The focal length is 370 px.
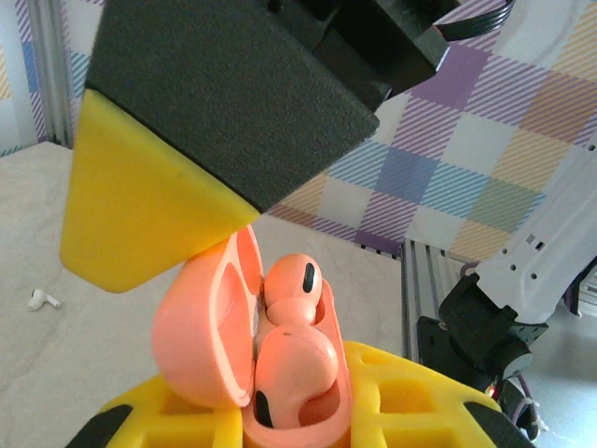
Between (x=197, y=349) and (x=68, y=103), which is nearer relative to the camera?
(x=197, y=349)

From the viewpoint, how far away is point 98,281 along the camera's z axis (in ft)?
0.25

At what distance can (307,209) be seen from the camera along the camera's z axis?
2.391 feet

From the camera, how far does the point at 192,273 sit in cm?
6.1

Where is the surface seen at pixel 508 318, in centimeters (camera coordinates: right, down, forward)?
(19.6, 8.5, 33.1)

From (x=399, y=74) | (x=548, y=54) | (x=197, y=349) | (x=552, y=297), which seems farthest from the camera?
(x=548, y=54)

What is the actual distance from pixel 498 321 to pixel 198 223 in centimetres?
35.3

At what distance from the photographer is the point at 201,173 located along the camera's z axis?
0.200 ft

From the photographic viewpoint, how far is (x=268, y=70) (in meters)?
0.06

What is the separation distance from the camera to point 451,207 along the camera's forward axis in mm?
661

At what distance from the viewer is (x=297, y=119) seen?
66 millimetres

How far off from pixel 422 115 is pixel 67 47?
0.65m

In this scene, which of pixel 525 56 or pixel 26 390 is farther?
pixel 525 56

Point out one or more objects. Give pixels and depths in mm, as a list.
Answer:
- white earbud [42, 300]: 398 mm
- salmon-pink charging case [198, 341]: 51 mm

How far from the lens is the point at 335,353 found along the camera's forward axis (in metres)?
0.07

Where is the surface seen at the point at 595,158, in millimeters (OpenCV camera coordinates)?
(244, -54, 293)

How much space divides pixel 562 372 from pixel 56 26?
98.1cm

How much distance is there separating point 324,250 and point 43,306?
39.3 centimetres
